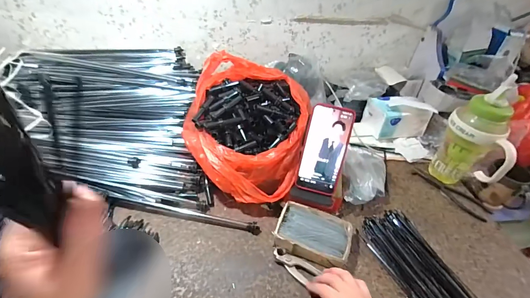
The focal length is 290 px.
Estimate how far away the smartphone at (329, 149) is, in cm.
53.0
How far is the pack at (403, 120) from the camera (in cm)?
76.3
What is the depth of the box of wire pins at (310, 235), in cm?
52.0
